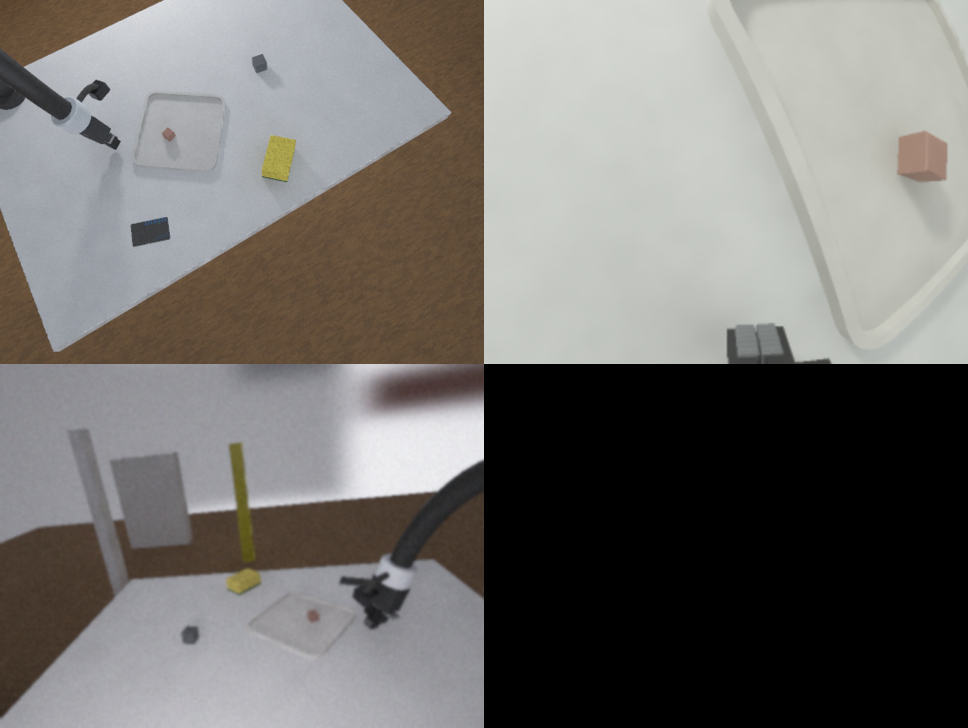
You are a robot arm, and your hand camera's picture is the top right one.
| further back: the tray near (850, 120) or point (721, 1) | The tray near (850, 120) |
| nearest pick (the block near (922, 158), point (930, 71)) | The block near (922, 158) |
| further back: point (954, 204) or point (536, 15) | Point (954, 204) |
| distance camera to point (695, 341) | 4.5 inches |
